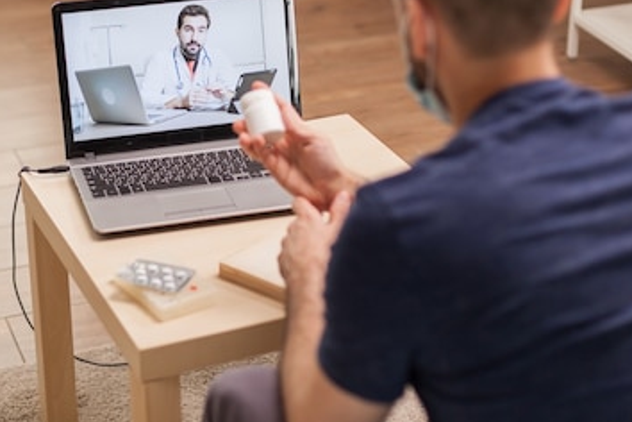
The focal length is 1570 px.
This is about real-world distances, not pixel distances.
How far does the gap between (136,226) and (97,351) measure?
0.75m

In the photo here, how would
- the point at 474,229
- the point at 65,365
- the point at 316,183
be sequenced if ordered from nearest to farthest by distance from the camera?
the point at 474,229 → the point at 316,183 → the point at 65,365

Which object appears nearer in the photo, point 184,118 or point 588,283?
point 588,283

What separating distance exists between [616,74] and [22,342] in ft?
6.00

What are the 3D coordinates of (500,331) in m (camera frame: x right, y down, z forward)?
(0.16, 0.11, 1.40)

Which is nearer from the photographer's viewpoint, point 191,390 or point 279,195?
point 279,195

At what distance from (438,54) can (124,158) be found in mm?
932

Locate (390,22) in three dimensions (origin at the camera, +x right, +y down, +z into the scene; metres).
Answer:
(0.20, -0.51, 4.29)

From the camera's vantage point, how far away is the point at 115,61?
7.50ft

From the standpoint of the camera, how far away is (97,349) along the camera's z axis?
2.83 metres

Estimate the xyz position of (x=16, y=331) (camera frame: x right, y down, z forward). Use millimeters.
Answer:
(-551, 222, 2887)

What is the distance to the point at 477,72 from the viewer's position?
1460mm

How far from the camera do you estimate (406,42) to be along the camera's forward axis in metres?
1.48

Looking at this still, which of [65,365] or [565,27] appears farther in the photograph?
[565,27]

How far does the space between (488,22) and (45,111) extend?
8.06 ft

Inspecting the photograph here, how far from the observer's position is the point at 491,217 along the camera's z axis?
1.38m

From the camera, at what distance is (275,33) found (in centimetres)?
233

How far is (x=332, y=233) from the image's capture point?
6.08 feet

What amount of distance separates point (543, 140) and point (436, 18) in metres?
0.15

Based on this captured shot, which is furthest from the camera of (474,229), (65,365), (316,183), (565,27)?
(565,27)

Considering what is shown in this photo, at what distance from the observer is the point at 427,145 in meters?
3.57

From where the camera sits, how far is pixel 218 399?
1.82 m

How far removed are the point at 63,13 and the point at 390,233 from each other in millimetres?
1004
